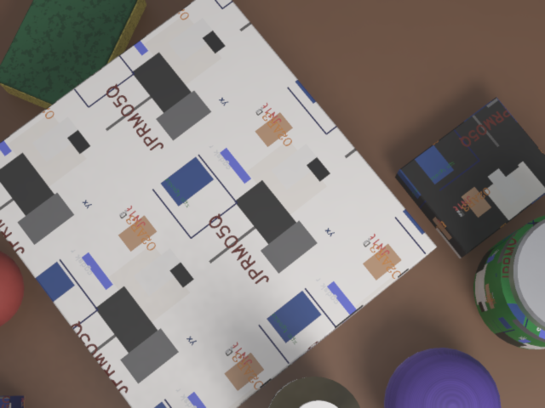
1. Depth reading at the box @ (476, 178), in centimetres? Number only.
64.6
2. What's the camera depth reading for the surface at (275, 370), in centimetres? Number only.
56.8
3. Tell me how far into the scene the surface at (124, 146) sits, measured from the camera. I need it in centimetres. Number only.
59.5
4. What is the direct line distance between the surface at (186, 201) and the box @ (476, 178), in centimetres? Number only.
20.3
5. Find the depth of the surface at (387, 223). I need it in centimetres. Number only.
58.5
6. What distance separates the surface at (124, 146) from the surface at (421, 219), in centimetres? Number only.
21.8
